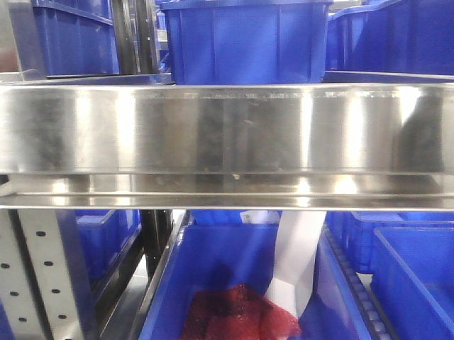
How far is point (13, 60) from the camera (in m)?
0.387
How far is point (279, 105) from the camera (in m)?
0.263
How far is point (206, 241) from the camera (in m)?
0.909
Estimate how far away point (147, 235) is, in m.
1.267
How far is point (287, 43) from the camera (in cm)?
73.5
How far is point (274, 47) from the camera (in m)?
0.742
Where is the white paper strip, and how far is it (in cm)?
(301, 230), 84.7 cm
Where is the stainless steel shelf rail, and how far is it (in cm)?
(289, 146), 27.2 cm
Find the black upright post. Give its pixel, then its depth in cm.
(135, 24), 98.9 cm
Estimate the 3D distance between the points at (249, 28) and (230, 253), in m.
0.545
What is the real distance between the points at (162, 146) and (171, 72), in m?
0.537
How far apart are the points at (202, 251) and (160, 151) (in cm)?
67.2
